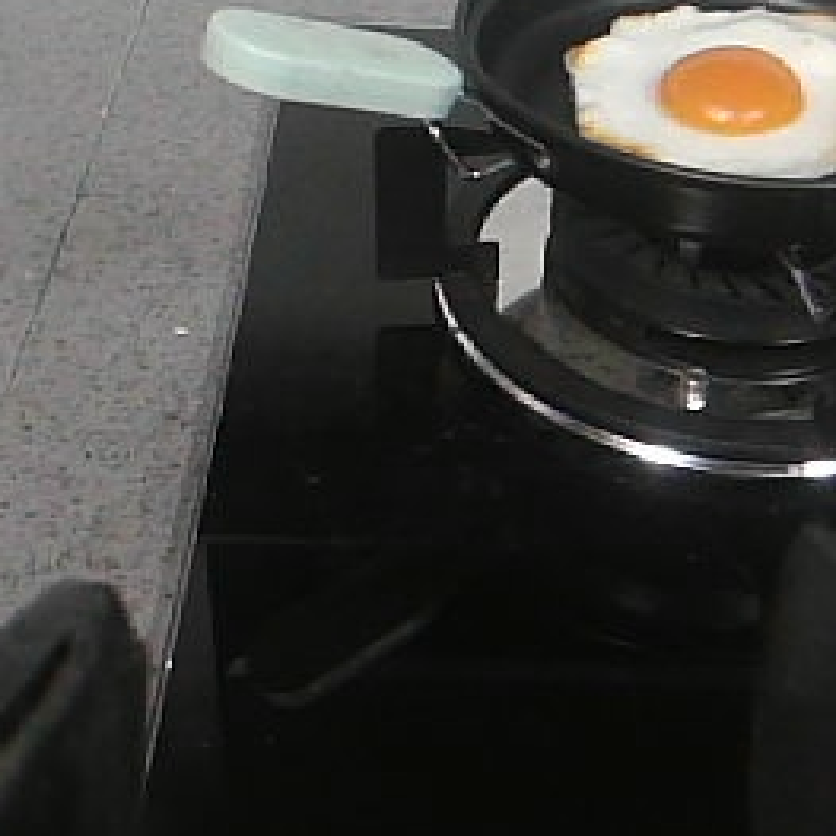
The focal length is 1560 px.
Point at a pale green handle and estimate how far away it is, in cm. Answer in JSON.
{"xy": [268, 52], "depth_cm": 35.5}
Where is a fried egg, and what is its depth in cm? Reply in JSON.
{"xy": [719, 90], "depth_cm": 42.6}
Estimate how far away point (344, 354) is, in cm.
45.4
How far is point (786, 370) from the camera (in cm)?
42.8
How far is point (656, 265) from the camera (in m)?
0.434
